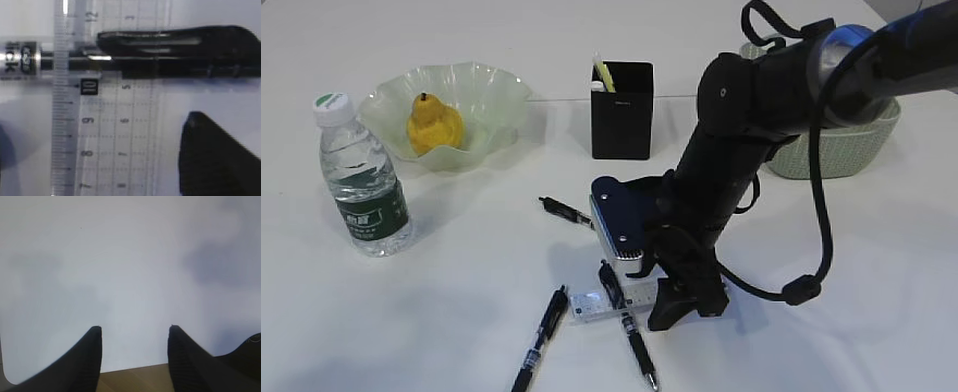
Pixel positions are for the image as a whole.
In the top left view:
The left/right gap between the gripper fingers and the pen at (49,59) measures 1.1 cm left.
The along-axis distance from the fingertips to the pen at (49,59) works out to 0.6 cm.
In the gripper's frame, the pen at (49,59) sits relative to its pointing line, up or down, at 1.9 cm up.
